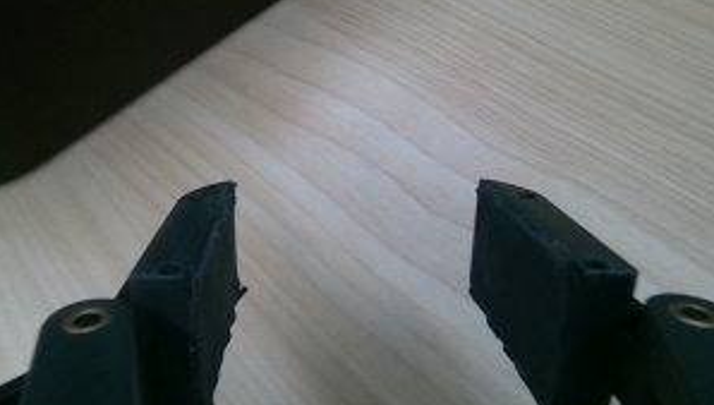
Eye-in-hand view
In this image, the depth of the spot at <355, 257> is roughly 0.14 metres.
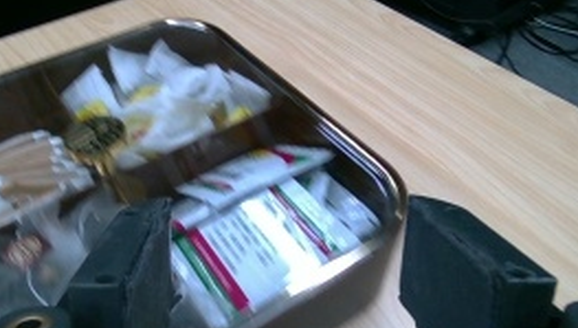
In this image, the depth of the spot at <262, 166> is roughly 0.28 metres.
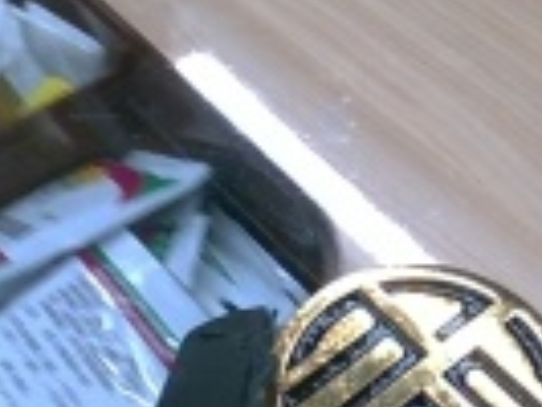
In this image, the depth of the spot at <454, 152> is roughly 0.34 metres.
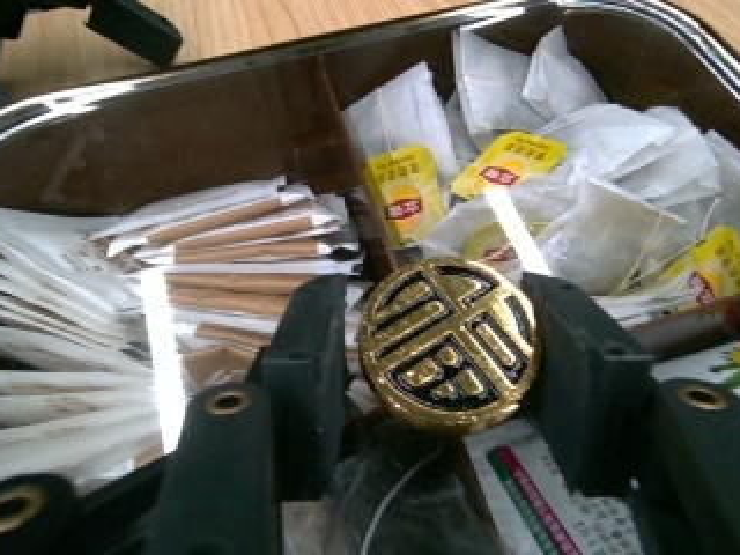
In this image, the depth of the spot at <183, 264> is roughly 0.15 metres.
